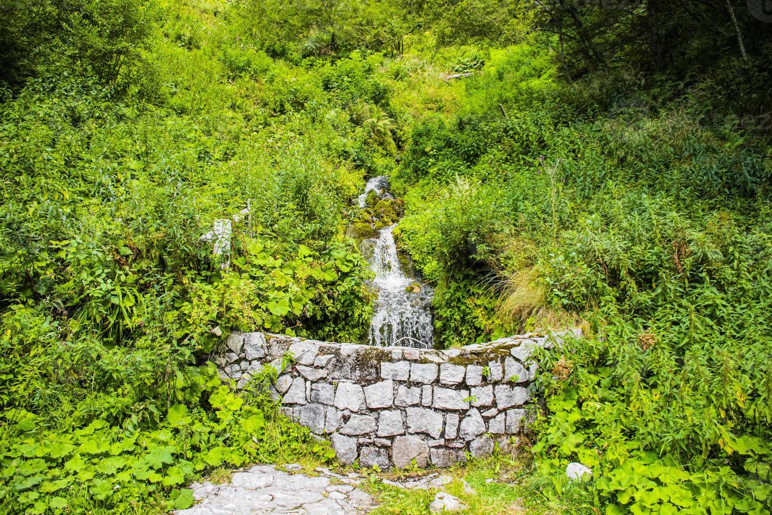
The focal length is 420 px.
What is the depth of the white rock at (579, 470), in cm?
413.3
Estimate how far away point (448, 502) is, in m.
3.93
